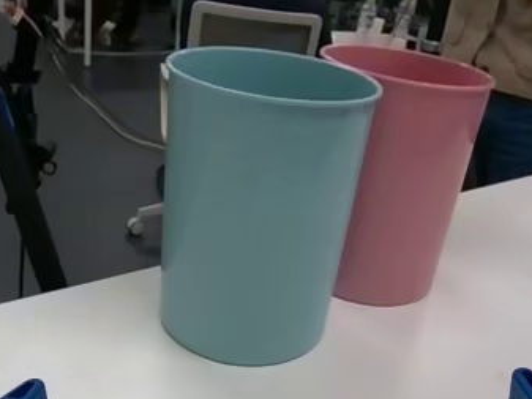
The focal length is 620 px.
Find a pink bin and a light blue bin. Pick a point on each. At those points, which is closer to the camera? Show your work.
Pink bin: at (425, 128), depth ~ 49.6 cm
Light blue bin: at (262, 177), depth ~ 39.3 cm
Comparison: 39.3 < 49.6
Answer: light blue bin
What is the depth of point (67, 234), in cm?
221.7
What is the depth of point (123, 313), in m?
0.508
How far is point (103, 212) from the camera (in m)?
2.429
